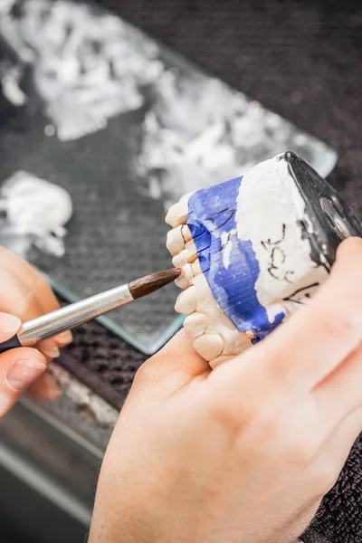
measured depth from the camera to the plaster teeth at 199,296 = 26.0 cm
